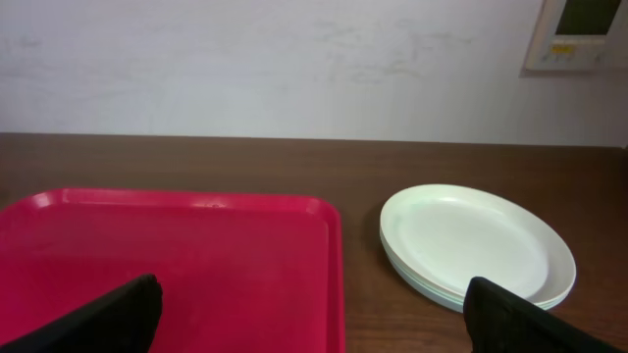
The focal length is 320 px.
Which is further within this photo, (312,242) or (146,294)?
(312,242)

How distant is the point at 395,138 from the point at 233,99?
0.320m

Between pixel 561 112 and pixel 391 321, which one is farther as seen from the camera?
pixel 561 112

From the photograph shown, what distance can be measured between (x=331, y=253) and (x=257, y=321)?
104mm

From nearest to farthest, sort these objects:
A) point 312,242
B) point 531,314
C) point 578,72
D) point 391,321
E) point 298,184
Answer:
1. point 531,314
2. point 391,321
3. point 312,242
4. point 298,184
5. point 578,72

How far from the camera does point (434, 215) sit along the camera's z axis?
15.23 inches

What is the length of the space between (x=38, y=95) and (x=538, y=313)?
81.3 cm

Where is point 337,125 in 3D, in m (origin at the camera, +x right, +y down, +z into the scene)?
(0.050, -0.096, 0.612)

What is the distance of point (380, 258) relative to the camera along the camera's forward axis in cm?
34.0

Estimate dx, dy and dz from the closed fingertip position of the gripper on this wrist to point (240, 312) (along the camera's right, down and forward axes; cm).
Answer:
(-6.2, 8.6, 18.5)

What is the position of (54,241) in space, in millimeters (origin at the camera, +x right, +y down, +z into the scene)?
(-291, 75, 357)

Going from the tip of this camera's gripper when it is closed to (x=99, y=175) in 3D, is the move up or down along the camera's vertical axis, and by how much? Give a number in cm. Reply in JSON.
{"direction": "up", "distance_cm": 3.5}

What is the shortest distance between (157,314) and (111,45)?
62.0cm

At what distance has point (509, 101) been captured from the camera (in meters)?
0.575

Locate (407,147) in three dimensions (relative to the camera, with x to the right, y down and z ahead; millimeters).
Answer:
(180, -52, 593)

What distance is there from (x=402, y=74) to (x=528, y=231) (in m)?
0.329

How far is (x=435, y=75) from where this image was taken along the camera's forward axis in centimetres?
55.9

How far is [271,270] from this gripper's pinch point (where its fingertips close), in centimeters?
23.9

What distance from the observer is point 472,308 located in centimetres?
9.1

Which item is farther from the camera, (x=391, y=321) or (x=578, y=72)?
(x=578, y=72)

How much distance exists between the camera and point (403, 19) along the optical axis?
20.39 inches

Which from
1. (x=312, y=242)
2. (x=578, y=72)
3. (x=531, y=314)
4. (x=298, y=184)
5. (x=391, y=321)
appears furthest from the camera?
(x=578, y=72)

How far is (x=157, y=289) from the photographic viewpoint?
0.311 feet

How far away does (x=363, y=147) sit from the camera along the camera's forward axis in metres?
0.592

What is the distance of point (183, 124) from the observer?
625mm

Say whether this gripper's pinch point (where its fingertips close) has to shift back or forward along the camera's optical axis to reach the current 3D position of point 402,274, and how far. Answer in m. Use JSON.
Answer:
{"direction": "forward", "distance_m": 0.210}

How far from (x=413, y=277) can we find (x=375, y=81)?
0.381m
